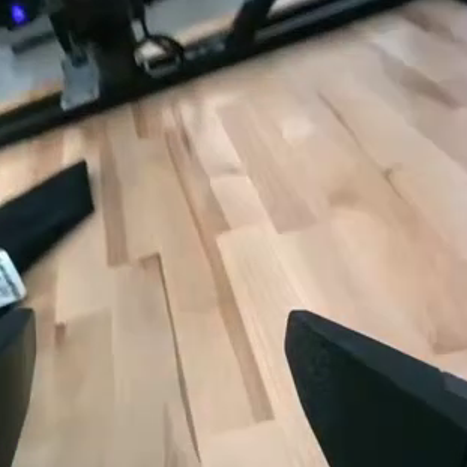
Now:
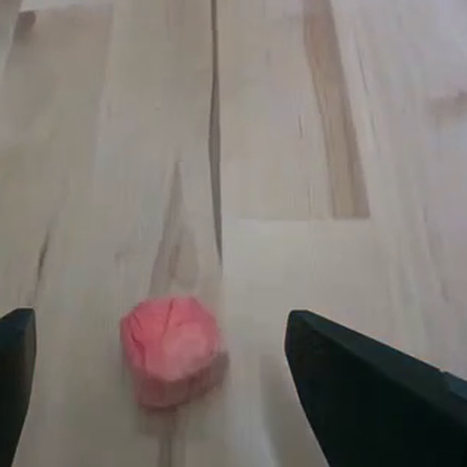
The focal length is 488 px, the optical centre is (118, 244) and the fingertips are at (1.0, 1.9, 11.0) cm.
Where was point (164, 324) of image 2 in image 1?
out of view
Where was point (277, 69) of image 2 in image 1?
[209, 334]
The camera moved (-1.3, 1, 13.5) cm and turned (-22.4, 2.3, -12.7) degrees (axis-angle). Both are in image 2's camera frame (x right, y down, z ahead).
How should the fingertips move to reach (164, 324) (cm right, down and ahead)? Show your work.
Same point in image 1: out of view, so can't triangulate
Depth by eye ≈ 12.2 cm
Right of the camera = (x - centre x) × depth / focal length = (164 - 118) × 12.2 / 488 = 1.1 cm
Down from the camera = (y - centre y) × depth / focal length = (324 - 244) × 12.2 / 488 = 2.0 cm
Offset = (right, down, depth) - fingertips = (1.1, 2.0, 12.2) - (1.0, 1.9, 11.0) = (0.1, 0.1, 1.2) cm
Would closing now pinch that exact spot? maybe
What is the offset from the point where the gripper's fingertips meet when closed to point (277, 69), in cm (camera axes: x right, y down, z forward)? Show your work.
Same point in image 1: (209, 334)
Lens distortion: small
Without the rotation = (209, 334) rotated by (22.4, -2.3, 12.7) degrees = (188, 158)
Parallax in x = 188 - 277 = -89 px
Pixels from centre = 188 - 118 = 70 px
Depth = (focal length × move right - pixels from centre × move ahead) / parallax = (488 × (-1.3) - 70 × 13.5) / (-89) = (-634.4 - 945) / (-89) = -1579.4 / (-89) = 17.7 cm
Right of the camera = (x - centre x) × depth / focal length = (277 - 118) × 17.7 / 488 = 5.8 cm
Down from the camera = (y - centre y) × depth / focal length = (69 - 244) × 17.7 / 488 = -6.3 cm
Offset = (right, down, depth) - fingertips = (5.8, -6.3, 17.7) - (1.0, 1.9, 11.0) = (4.8, -8.2, 6.7) cm
Would closing now pinch that exact spot? no
